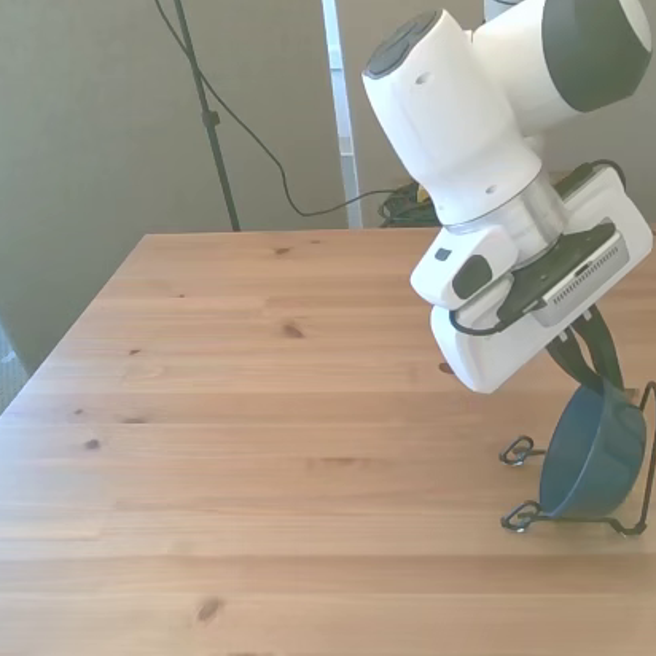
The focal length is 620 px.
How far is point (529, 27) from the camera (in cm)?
44.3
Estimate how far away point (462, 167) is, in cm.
42.4
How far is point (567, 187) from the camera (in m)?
0.492
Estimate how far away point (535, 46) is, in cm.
44.1
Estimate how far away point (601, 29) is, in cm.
41.9
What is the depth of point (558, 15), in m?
0.427
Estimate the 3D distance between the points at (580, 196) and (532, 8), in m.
0.144
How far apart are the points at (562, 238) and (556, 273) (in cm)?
2.8
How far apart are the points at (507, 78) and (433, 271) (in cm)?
15.2
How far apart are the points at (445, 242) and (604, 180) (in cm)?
14.3
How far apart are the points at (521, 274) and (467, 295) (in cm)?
5.1
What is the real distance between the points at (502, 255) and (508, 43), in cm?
15.5
